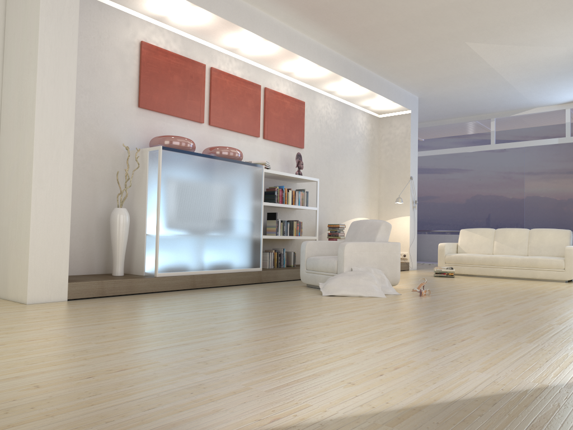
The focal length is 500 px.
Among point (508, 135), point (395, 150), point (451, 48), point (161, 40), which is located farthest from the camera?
point (508, 135)

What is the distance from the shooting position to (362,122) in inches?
391

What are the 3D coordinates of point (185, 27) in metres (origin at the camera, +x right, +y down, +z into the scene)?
(-1.28, -2.37, 6.29)

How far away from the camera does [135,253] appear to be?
5483mm

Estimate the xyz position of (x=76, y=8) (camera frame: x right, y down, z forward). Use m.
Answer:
(-1.92, -1.90, 4.55)

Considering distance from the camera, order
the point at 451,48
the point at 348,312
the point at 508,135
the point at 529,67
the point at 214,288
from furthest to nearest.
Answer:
1. the point at 508,135
2. the point at 529,67
3. the point at 451,48
4. the point at 214,288
5. the point at 348,312

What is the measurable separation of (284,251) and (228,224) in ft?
5.01

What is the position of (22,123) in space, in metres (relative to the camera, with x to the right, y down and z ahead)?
(-2.34, -0.81, 4.39)

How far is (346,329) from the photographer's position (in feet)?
11.0

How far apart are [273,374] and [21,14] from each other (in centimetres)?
416

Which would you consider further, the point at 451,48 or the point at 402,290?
the point at 451,48

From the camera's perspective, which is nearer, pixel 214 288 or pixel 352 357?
pixel 352 357

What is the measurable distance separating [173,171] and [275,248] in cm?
251

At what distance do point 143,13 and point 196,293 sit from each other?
337cm

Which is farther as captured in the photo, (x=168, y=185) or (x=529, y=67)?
(x=529, y=67)

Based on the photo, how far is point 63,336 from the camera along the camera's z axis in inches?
115

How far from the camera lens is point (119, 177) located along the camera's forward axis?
5.67 m

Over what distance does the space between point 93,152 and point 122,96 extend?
2.56ft

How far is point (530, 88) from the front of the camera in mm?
9570

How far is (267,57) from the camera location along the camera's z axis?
286 inches

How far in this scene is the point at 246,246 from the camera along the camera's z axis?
6307mm

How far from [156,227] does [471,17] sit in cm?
490

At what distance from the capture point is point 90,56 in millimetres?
5407
